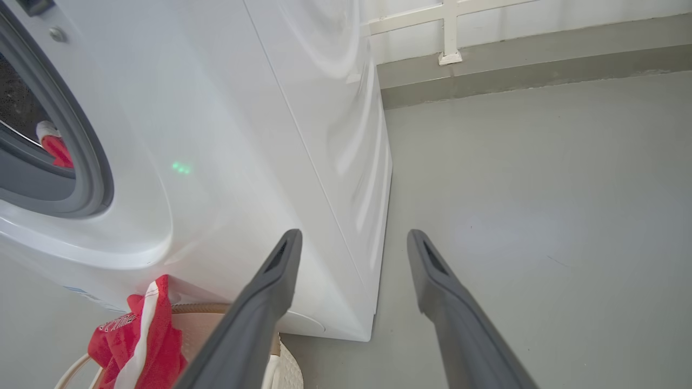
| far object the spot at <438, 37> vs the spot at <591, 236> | The spot at <438, 37> |
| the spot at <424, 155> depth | 67.7 cm |
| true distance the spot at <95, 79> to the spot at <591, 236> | 62.5 cm |
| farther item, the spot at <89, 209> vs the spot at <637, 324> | The spot at <637, 324> |
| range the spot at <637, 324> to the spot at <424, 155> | 47.9 cm |
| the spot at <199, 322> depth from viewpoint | 36.6 cm |
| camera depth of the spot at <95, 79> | 15.3 cm |
